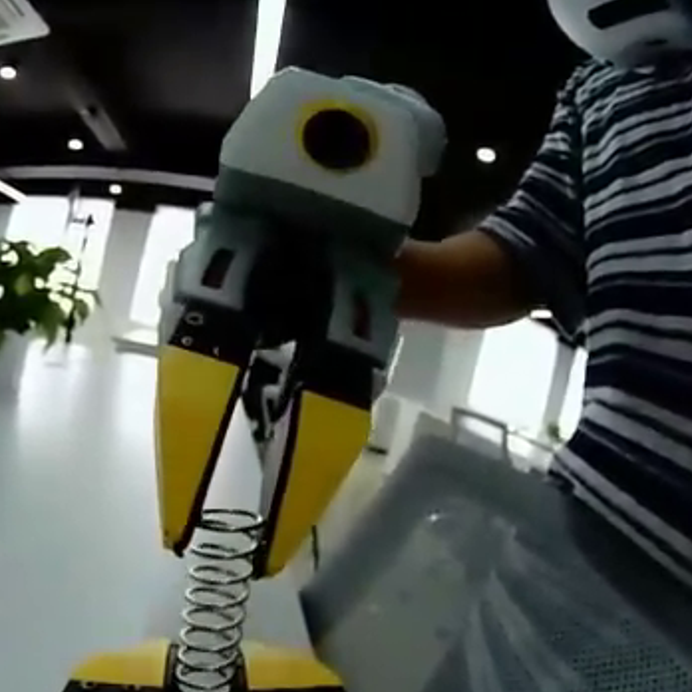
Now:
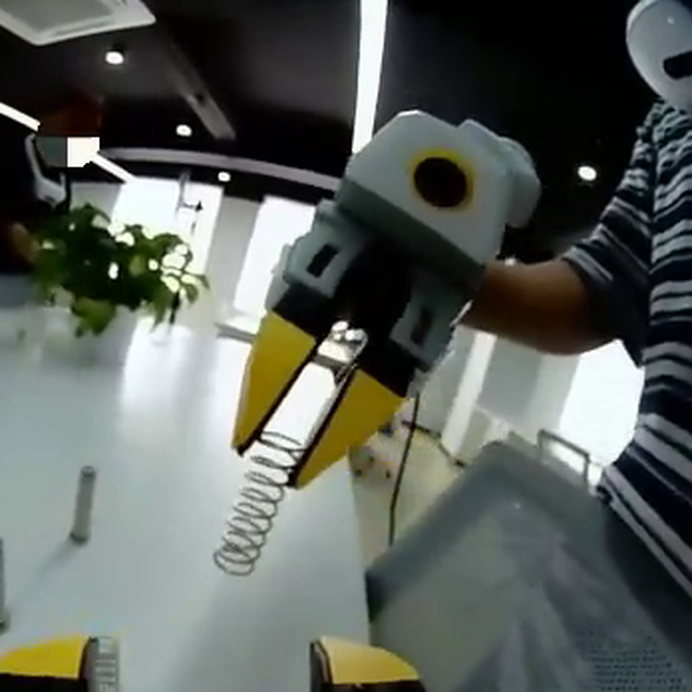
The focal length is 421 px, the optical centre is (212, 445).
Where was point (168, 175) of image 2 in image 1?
[58, 192]
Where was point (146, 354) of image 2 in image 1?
[41, 378]
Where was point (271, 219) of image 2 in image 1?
[164, 229]
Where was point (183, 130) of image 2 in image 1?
[75, 144]
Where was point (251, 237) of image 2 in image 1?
[144, 249]
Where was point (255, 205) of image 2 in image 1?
[147, 216]
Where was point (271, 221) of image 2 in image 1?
[164, 231]
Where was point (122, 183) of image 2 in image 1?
[14, 204]
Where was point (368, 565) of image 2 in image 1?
[302, 584]
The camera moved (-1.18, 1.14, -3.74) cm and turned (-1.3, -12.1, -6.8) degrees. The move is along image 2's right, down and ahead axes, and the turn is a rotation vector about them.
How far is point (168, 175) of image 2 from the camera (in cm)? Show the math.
Match in image 1: (58, 192)
Lens distortion: too large to triangulate
Depth ≈ 462.3 cm
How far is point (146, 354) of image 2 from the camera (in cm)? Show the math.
Match in image 1: (41, 378)
Lens distortion: too large to triangulate
Depth ≈ 107.0 cm
